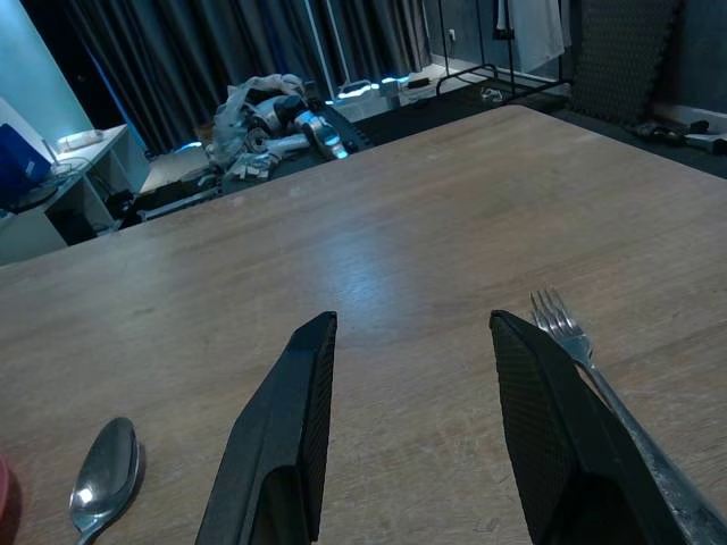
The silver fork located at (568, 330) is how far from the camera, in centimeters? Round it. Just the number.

29

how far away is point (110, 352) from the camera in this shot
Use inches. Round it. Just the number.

16

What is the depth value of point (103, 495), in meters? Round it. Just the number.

0.26

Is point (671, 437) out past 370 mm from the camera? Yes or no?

No.

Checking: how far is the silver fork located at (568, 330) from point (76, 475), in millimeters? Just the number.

324

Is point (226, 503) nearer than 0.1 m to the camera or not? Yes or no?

Yes.

